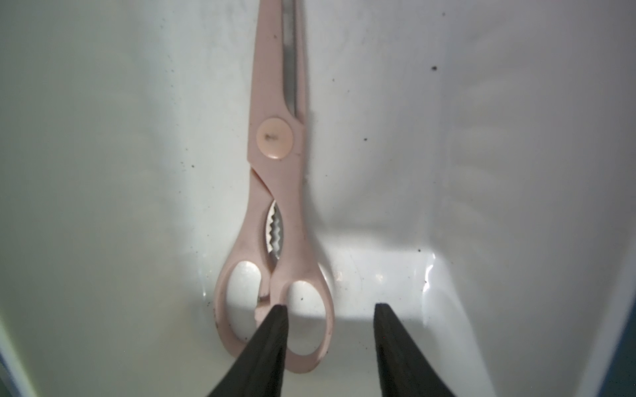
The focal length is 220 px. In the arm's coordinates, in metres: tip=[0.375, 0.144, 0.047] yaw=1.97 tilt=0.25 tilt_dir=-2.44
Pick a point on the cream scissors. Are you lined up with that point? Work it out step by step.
Cream scissors: at (277, 127)
Where the gripper would land: (334, 278)
Gap right in the picture ≈ -0.026 m
Gap up in the picture ≈ 0.076 m
Picture right, in the arm's axes = (cos(yaw), sin(yaw)) = (cos(1.97), sin(1.97)) = (-0.389, 0.921)
Picture up, in the arm's axes = (-sin(yaw), cos(yaw)) = (-0.921, -0.389)
Move = gap right * picture right + gap up * picture up = -0.026 * (-0.389, 0.921) + 0.076 * (-0.921, -0.389) = (-0.060, -0.054) m
Target = tip + move = (0.375, 0.144) + (-0.060, -0.054) = (0.315, 0.090) m
Length of the move = sqrt((-0.060)^2 + (-0.054)^2) = 0.081 m
Lined up (within 0.02 m)? 0.081 >= 0.02, so no
